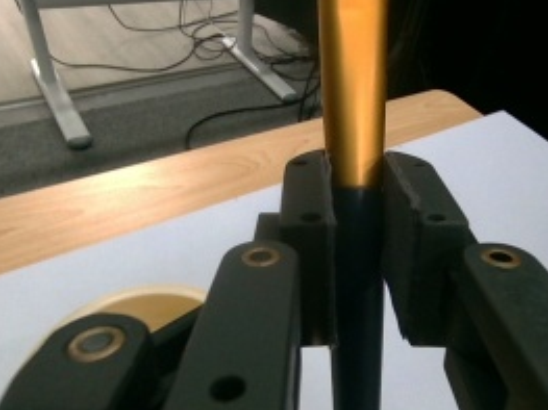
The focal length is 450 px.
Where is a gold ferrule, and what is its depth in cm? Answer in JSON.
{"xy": [357, 84], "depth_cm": 9.8}
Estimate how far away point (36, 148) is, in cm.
134.1
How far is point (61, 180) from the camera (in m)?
1.273
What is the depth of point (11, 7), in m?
1.918
